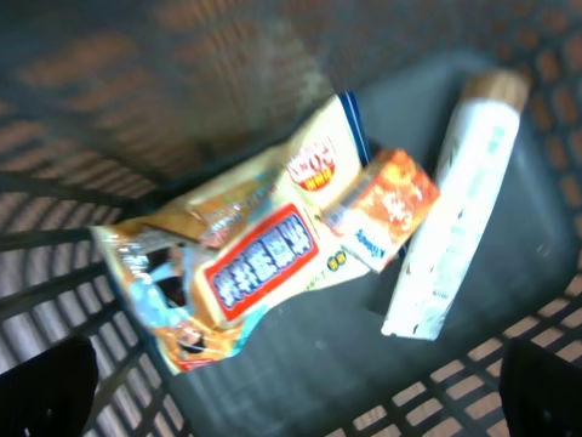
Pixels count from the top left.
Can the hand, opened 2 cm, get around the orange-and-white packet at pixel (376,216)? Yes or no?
No.

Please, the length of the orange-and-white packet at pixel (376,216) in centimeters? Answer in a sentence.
It's about 7.9 cm long.

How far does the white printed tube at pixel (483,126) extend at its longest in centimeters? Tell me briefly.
Around 21.6 cm, longest side.

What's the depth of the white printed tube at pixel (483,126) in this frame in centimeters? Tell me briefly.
Close to 29.2 cm.

